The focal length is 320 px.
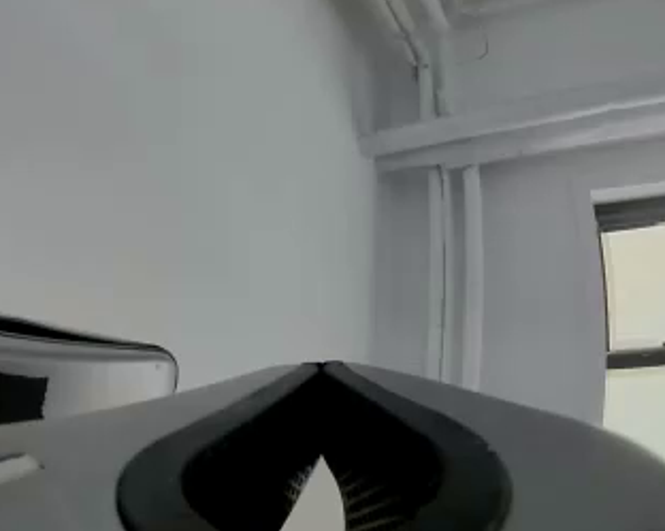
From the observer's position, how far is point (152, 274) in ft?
2.41

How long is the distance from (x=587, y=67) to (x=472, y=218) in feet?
3.88

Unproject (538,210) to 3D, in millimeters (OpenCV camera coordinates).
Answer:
(1168, -280, 1636)

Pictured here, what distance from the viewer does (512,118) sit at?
1.28m

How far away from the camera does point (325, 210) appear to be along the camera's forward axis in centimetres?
138.4

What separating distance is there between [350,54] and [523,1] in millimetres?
1352

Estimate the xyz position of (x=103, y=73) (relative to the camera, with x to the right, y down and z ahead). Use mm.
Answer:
(-551, -438, 575)

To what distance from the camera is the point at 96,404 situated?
96 millimetres

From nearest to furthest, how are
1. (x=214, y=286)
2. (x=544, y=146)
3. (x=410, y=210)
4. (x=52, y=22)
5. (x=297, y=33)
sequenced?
1. (x=52, y=22)
2. (x=214, y=286)
3. (x=297, y=33)
4. (x=544, y=146)
5. (x=410, y=210)

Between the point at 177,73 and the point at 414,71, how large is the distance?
5.528 ft

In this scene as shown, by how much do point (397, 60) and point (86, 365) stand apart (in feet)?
8.60

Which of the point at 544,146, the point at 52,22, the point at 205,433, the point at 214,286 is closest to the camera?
the point at 205,433

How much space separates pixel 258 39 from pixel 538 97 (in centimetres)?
126.6

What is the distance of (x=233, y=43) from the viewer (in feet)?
3.00

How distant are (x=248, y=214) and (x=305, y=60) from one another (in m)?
0.82

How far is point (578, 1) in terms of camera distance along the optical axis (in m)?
1.40

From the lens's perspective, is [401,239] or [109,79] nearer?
[109,79]

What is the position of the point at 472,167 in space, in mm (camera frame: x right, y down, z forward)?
(796, -534, 1680)

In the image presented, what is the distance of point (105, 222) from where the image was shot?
0.63m

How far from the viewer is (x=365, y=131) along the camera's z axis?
69.03 inches

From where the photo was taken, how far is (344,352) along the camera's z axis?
151.0 cm

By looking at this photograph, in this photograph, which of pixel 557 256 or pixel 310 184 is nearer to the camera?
pixel 310 184
